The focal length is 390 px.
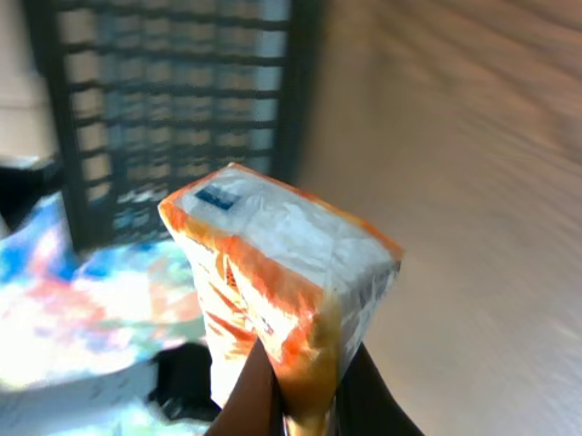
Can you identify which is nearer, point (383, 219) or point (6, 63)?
point (383, 219)

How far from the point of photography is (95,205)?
464 mm

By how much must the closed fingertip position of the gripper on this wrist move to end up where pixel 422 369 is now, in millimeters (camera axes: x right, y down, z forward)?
(74, 53, 130)

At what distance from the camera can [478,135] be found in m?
0.18

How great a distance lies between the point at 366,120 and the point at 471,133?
123 mm

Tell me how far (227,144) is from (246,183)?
38.1 cm

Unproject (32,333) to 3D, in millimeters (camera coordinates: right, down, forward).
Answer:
(-762, 341, 1166)

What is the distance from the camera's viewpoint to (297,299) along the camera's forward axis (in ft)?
0.21

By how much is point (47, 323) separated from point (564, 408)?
1.33 meters

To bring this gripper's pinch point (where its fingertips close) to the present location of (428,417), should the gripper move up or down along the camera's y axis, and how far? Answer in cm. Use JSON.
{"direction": "down", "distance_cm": 7.7}

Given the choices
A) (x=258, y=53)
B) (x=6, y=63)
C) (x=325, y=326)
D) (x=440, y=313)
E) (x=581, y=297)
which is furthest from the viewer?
(x=6, y=63)

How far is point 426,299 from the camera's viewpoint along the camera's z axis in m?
0.22

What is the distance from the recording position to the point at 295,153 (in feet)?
1.61

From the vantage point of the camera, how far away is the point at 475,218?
181 mm

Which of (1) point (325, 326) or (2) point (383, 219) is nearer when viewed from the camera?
(1) point (325, 326)

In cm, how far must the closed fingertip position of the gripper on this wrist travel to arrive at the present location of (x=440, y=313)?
13.8

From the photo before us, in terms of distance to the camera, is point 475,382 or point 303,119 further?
point 303,119

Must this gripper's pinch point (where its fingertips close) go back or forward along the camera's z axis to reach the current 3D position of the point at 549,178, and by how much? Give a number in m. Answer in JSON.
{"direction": "forward", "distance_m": 0.047}

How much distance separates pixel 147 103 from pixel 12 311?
1042 millimetres

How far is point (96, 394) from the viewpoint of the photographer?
470 mm

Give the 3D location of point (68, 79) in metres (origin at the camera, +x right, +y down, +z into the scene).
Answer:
(-0.215, -0.134, 0.381)

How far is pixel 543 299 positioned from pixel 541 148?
0.06 metres

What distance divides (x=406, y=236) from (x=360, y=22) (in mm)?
181

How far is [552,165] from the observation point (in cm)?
14.2

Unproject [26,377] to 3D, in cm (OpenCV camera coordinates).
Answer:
(-80.3, 48.4, 120.1)

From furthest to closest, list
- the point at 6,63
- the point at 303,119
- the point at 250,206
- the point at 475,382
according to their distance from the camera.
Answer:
1. the point at 6,63
2. the point at 303,119
3. the point at 475,382
4. the point at 250,206

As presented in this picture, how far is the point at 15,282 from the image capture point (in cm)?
110.1
